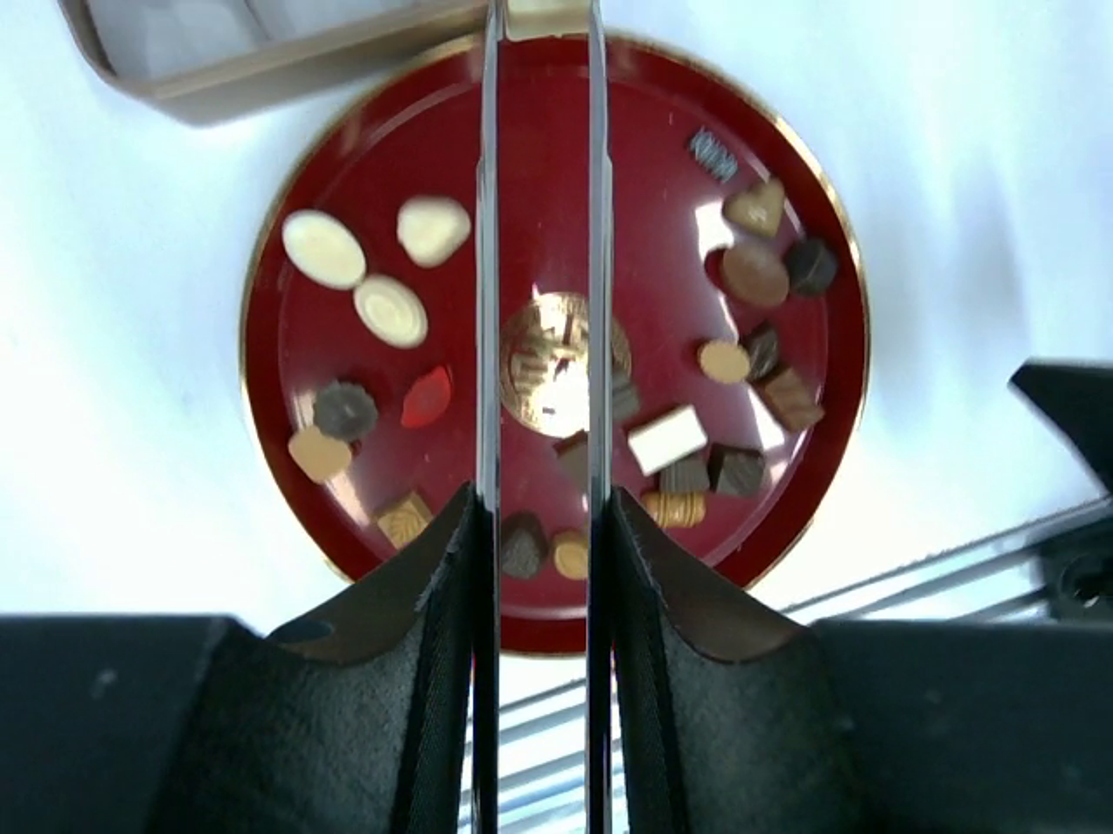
The chocolate at (324, 249) has a width of 29 mm.
The object referred to as the chocolate at (324, 249) is roughly 41 mm long.
From the red plate at (644, 209) to the chocolate at (324, 249) it is 153 mm.
In the real scene, the gold emblem at (545, 362) and the tan box at (261, 79) are separated by 177 mm, point to point.
